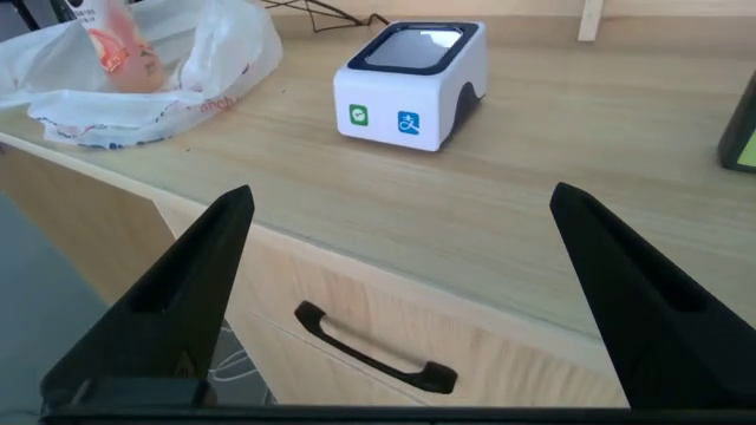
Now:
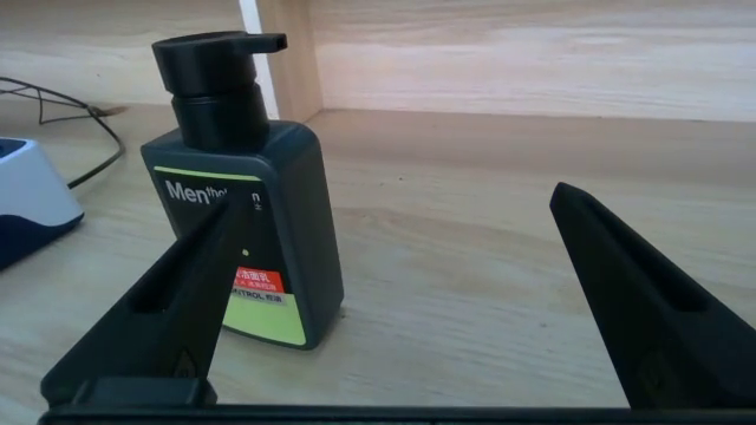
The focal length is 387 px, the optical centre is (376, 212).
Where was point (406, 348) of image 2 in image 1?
out of view
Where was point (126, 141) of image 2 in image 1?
hidden
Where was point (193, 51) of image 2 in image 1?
out of view
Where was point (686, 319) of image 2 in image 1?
on the gripper
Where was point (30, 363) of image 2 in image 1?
[578, 181]
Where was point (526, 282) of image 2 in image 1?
out of view
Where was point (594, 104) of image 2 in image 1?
out of view
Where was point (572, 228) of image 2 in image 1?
on the gripper
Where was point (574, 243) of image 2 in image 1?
on the gripper
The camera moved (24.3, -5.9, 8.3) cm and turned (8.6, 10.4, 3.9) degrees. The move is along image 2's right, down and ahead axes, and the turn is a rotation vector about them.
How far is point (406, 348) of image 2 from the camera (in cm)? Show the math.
In image 1: out of view, so can't triangulate
Estimated depth ≈ 17.3 cm
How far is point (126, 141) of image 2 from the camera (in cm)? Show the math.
In image 1: hidden, so can't triangulate
Estimated depth ≈ 43.2 cm
